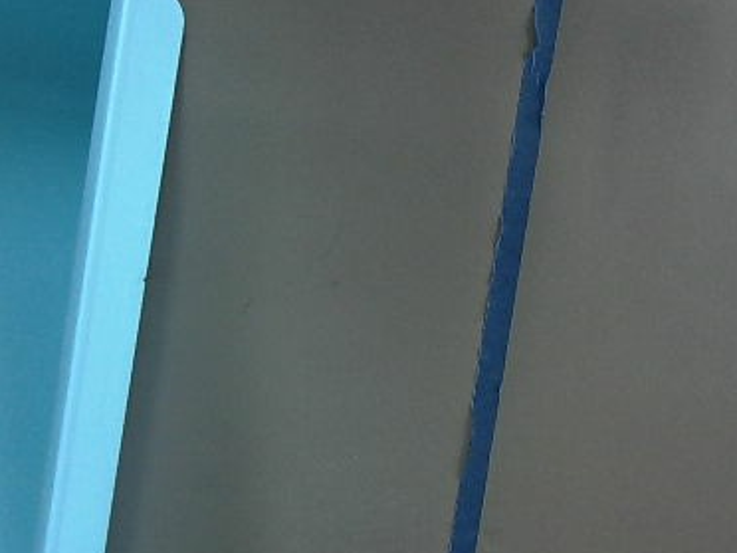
> What is the depth value of the spot at (403, 322)?
1: 28.9 in
2: 13.6 in
3: 19.8 in
4: 42.2 in
2
> Give me the range from the camera to the spot at (377, 44).
1: 6.5 in
2: 13.1 in
3: 26.4 in
2
> How far back from the lens is the spot at (163, 472)?
1: 24.4 in
2: 13.9 in
3: 42.8 in
2
> Would you say the spot at (191, 399) lies more than 8 in from where the camera is?
1: No
2: Yes
2
